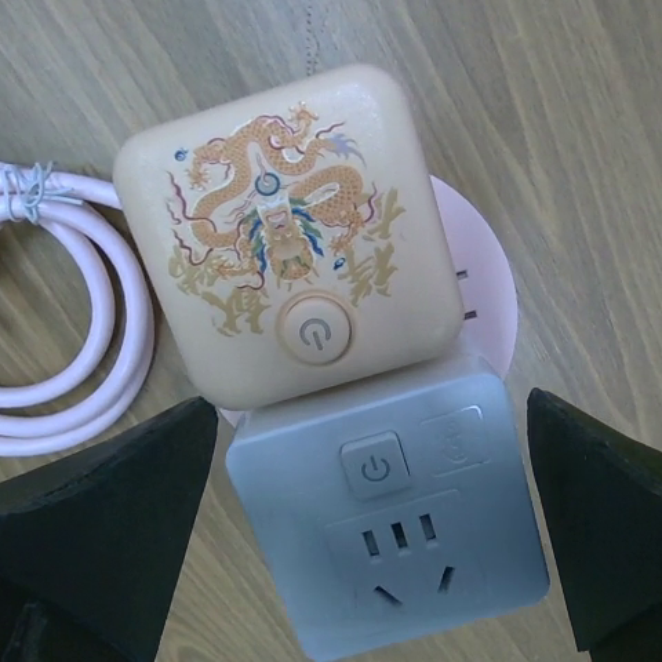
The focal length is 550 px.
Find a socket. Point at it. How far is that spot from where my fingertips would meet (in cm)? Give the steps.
Where the fingertips would meet: at (369, 405), depth ≈ 14.9 cm
Socket: at (381, 488), depth ≈ 11.2 cm
Forward = object depth - fingertip depth = 11.2 - 14.9 = -3.7 cm
Right of the fingertips ≈ 0.4 cm
Down from the fingertips ≈ 1.2 cm
Distance = √(forward² + right² + down²) = √((-3.7)² + 0.4² + 1.2²) = 3.9 cm
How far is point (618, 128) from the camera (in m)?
0.181
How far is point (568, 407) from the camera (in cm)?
13.0
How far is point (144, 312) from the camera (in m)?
0.181
